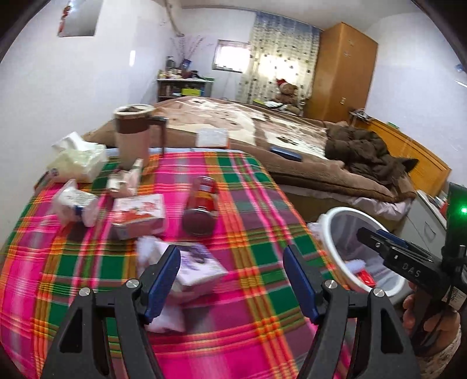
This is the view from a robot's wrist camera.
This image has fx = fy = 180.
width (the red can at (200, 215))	1.7 in
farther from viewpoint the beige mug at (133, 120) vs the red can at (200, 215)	the beige mug
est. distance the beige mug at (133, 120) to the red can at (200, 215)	9.0 in
